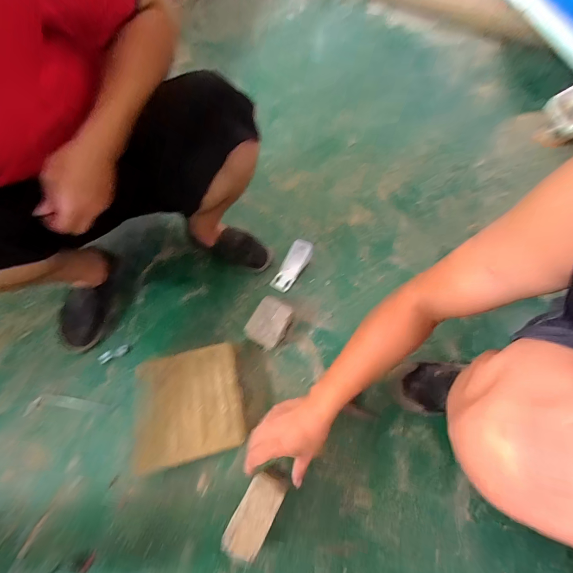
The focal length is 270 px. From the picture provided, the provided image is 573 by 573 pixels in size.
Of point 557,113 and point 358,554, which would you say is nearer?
point 358,554

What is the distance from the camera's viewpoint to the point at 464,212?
2.822ft

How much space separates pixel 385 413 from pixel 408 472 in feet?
0.351

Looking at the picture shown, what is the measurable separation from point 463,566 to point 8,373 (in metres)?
0.972

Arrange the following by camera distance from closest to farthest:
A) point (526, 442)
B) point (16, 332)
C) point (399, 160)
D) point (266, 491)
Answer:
point (526, 442)
point (266, 491)
point (16, 332)
point (399, 160)

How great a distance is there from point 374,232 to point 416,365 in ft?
1.292

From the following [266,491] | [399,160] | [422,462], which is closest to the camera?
[266,491]

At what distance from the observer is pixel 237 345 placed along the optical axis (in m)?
0.628

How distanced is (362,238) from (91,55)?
2.214 ft

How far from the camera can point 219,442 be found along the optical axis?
48.5cm

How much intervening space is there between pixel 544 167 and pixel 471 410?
41.04 inches

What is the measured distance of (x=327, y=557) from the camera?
0.454 meters

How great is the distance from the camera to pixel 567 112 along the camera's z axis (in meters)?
0.949

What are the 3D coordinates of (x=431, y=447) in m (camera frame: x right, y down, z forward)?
(0.288, 0.319, 0.532)

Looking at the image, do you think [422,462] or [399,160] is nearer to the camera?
[422,462]

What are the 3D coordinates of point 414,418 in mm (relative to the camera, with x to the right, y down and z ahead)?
(264, 273, 554)

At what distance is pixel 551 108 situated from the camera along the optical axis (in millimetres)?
968

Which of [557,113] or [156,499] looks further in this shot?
[557,113]

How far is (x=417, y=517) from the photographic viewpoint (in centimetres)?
48.3

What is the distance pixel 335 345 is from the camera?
62.8 cm

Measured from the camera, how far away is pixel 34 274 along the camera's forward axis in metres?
0.449

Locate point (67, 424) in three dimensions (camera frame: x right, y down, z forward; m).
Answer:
(-0.443, 0.279, 0.545)

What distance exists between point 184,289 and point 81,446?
0.371 meters
